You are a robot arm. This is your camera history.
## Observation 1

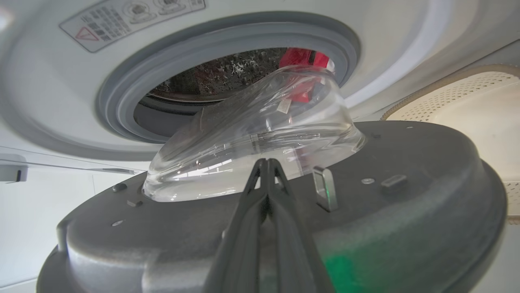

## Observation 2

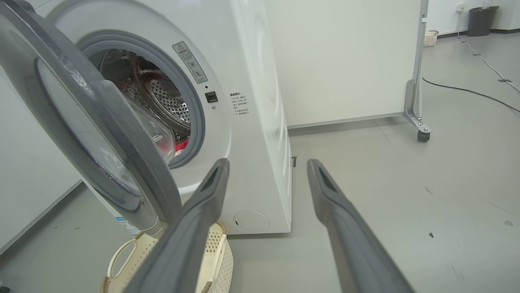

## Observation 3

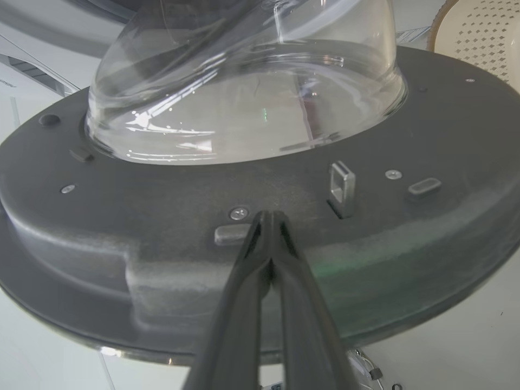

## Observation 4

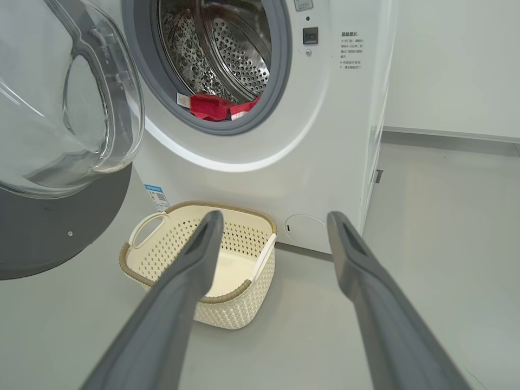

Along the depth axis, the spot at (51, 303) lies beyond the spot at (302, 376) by 20.1 centimetres.
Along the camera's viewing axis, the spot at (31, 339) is 54.8 centimetres out.
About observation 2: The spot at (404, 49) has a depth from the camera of 85.9 centimetres.
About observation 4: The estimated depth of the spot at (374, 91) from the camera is 39.9 centimetres.
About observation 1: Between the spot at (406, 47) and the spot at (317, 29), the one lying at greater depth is the spot at (406, 47).
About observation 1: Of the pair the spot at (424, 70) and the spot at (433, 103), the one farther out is the spot at (433, 103).
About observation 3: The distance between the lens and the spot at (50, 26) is 31.1 centimetres.
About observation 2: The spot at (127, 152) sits 22.4 centimetres from the camera.
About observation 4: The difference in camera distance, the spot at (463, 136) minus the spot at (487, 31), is 16.6 centimetres.
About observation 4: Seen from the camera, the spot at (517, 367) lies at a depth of 37.9 centimetres.
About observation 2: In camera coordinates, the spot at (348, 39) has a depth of 85.9 centimetres.
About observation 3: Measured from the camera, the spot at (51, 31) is 31.8 centimetres away.
